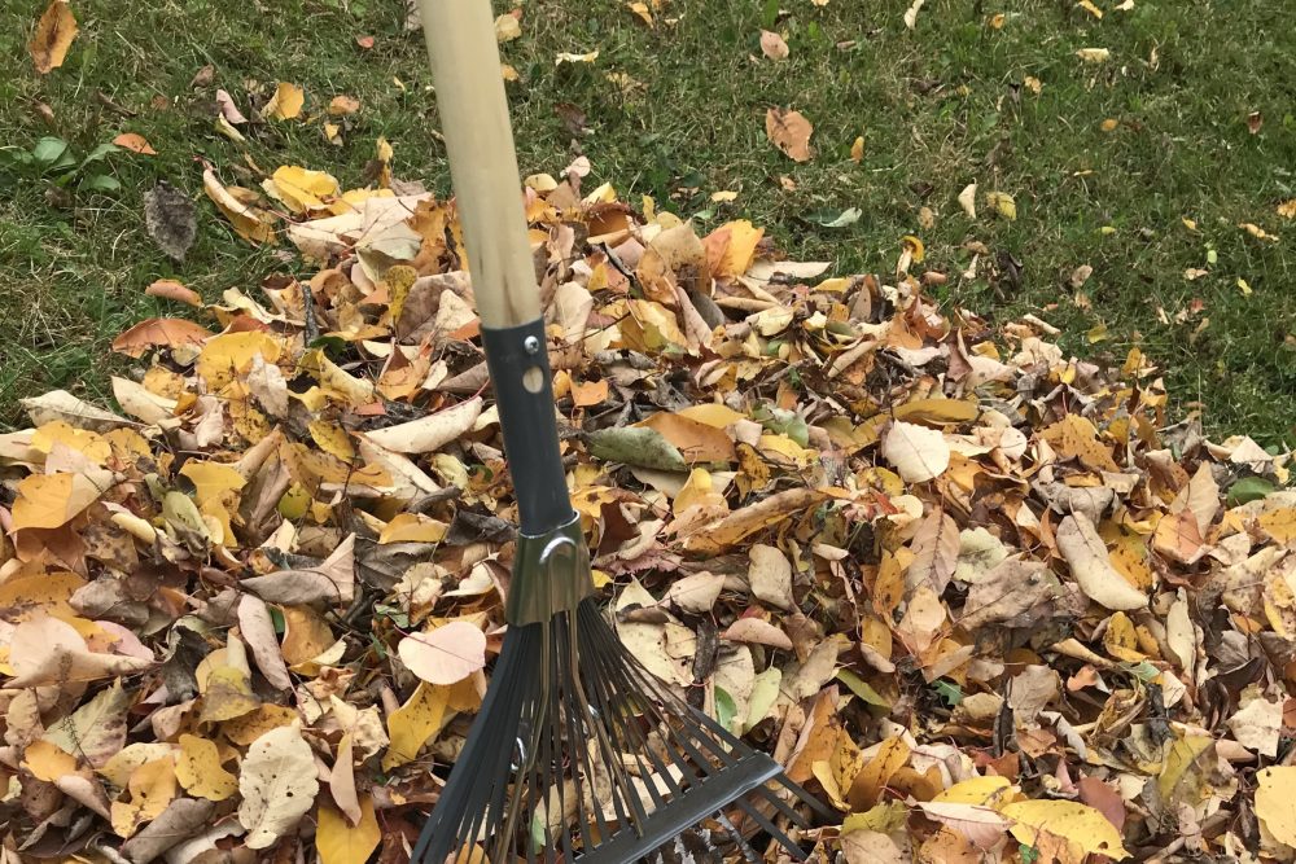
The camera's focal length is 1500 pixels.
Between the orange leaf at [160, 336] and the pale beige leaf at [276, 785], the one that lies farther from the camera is the orange leaf.
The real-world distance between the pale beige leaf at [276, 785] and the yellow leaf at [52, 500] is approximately 10 in.
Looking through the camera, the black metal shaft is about 37 in away.
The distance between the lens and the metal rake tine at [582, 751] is 40 in.
